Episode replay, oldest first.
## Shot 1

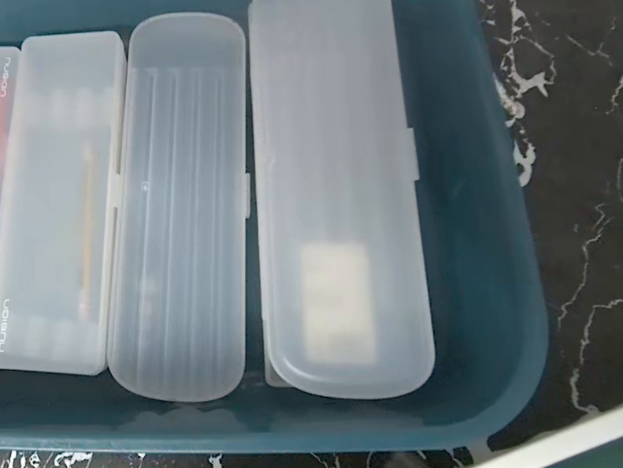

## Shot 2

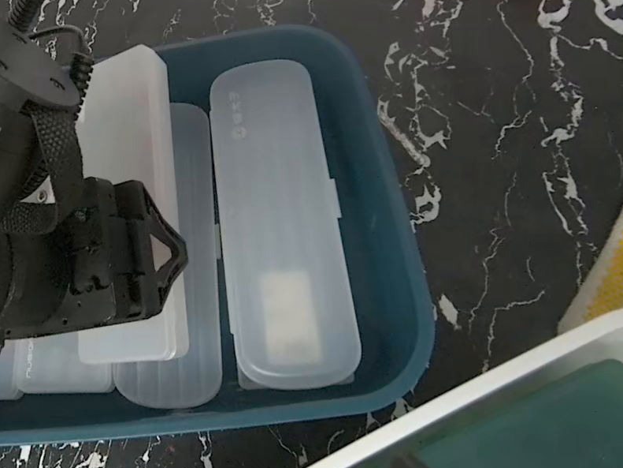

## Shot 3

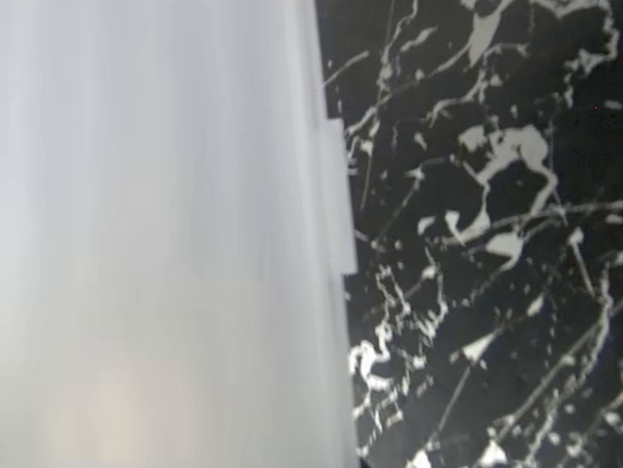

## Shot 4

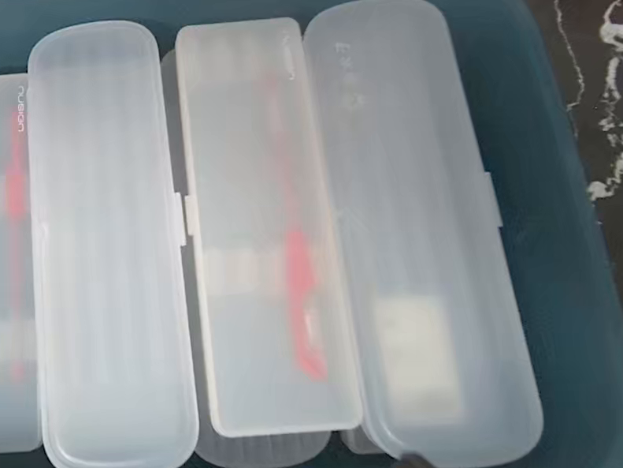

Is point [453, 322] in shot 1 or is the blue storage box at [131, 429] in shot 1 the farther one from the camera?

Point [453, 322] in shot 1 is the more distant one.

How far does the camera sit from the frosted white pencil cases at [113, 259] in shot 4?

It's roughly 0.254 metres from the lens.

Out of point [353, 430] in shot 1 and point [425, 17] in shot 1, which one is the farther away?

Point [425, 17] in shot 1 is the farther one.

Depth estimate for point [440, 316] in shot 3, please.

Close to 0.204 metres.

